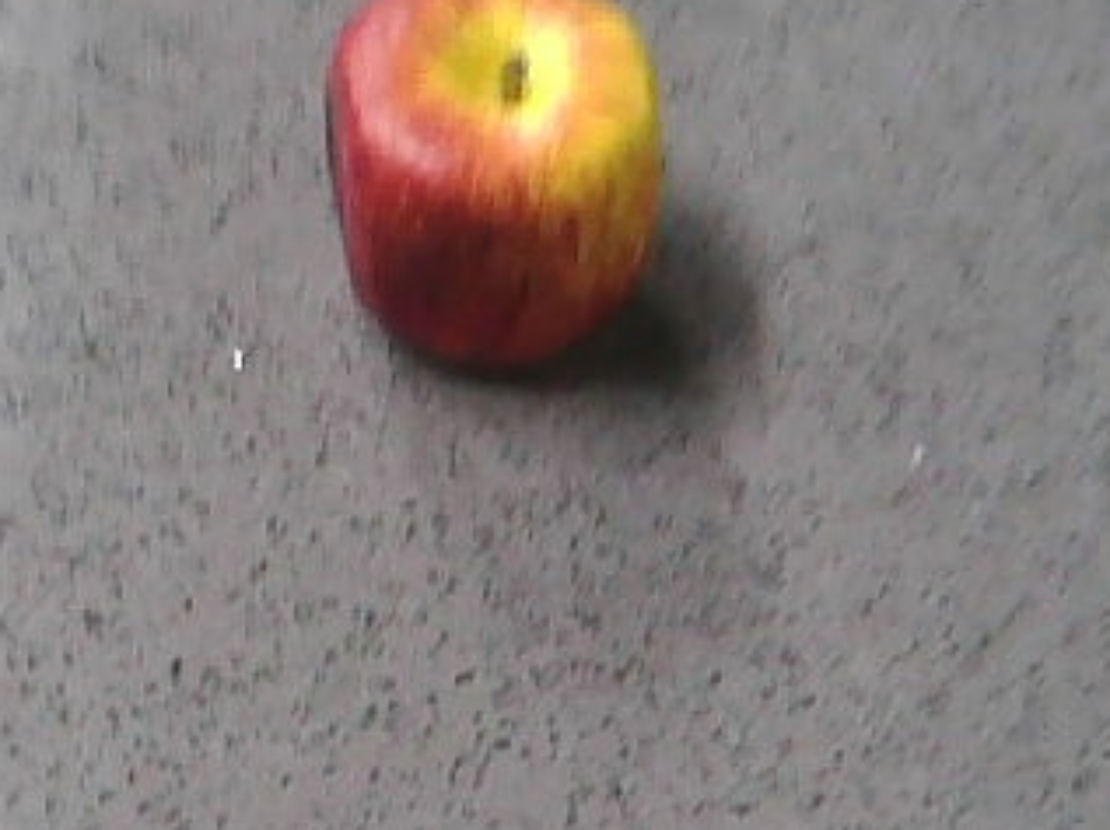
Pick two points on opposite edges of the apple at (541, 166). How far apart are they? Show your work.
Real size: about 6.3 cm
Endpoints: (330, 166), (660, 166)
Size in pixels = 660 - 330 = 330 px
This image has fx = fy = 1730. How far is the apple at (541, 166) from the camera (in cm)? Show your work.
Depth = focal length * real size / size in pixels = 1730 * 6.3 / 330 = 33.0 cm
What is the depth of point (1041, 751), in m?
0.336
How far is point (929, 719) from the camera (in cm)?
33.7
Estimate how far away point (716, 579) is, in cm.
35.0
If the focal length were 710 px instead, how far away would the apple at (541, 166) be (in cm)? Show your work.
Depth = focal length * real size / size in pixels = 710 * 6.3 / 330 = 13.6 cm
